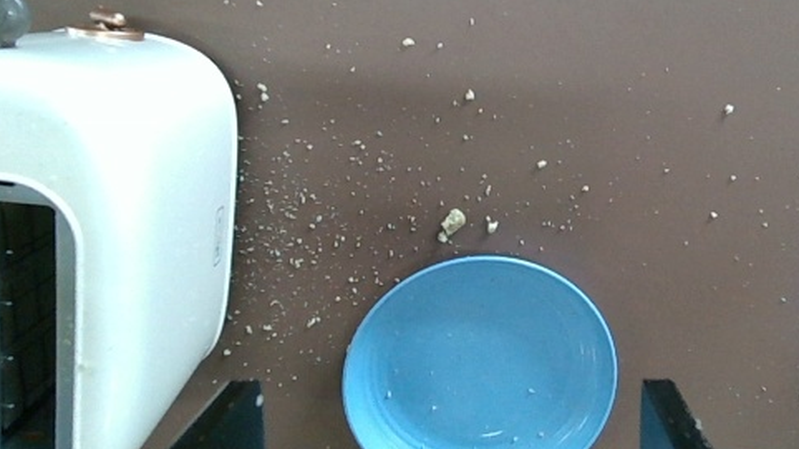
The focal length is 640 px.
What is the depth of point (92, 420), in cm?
28.5
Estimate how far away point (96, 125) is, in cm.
26.4
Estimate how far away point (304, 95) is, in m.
0.42
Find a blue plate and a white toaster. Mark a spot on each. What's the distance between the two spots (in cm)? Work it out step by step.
Blue plate: at (479, 400), depth ≈ 48.2 cm
White toaster: at (92, 244), depth ≈ 27.0 cm
Gap across the image ≈ 21.8 cm
Depth gap = 48.2 - 27.0 = 21.2 cm
Distance = √(gap across the image² + depth gap²) = √(21.8² + 21.2²) = 30.4 cm
